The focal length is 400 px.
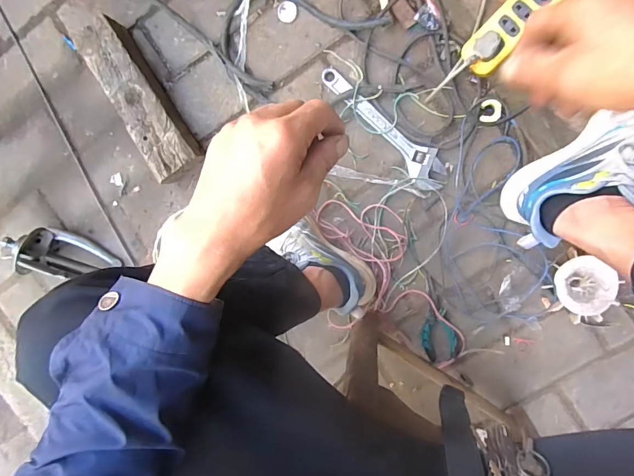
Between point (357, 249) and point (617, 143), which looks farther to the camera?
point (357, 249)

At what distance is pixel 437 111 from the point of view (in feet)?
2.38

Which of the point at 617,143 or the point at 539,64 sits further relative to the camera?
the point at 617,143

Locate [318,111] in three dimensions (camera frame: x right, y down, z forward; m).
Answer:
(0.001, -0.090, 0.286)

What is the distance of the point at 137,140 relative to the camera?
2.385 feet

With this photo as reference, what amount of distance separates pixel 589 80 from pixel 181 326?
0.30 meters

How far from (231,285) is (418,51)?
549 millimetres

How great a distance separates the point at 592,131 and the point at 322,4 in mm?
497

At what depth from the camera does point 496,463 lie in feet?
1.22

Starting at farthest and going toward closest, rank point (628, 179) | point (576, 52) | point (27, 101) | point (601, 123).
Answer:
point (27, 101)
point (601, 123)
point (628, 179)
point (576, 52)

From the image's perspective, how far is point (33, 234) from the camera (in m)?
0.78

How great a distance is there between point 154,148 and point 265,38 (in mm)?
289

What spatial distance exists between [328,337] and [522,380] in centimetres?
37.9

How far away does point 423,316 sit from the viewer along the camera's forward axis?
2.524ft

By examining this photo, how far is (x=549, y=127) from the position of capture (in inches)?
24.99

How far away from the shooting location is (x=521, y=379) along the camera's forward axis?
2.504 ft

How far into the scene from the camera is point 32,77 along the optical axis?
31.67 inches

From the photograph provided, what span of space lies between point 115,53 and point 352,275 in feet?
1.88

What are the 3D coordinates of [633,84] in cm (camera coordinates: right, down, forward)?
(18.0, -8.7, 22.8)

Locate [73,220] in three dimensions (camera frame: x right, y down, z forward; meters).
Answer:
(-0.499, -0.035, 0.822)

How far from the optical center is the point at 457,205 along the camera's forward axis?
28.57 inches

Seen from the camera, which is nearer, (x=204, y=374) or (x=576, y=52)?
(x=576, y=52)

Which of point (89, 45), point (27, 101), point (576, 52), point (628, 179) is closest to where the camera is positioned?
point (576, 52)
